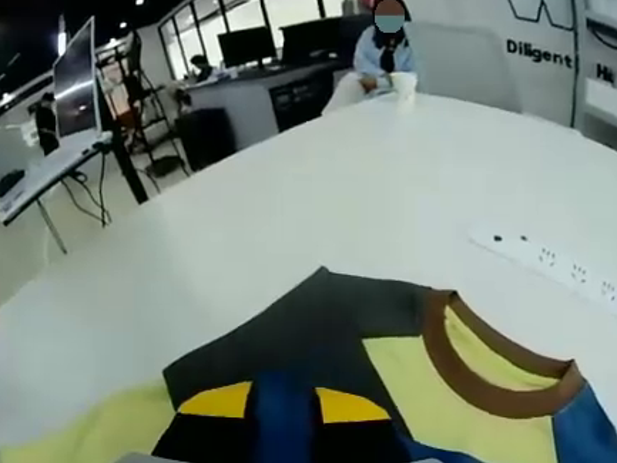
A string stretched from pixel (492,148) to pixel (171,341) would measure 55 cm.
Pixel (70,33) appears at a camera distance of 303 cm.
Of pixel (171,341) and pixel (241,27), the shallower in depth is pixel (171,341).
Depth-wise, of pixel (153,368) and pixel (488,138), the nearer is pixel (153,368).
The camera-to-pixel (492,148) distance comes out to 45 cm.
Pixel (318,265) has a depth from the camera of 28 cm.
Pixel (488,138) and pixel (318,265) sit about 45 cm from each other.
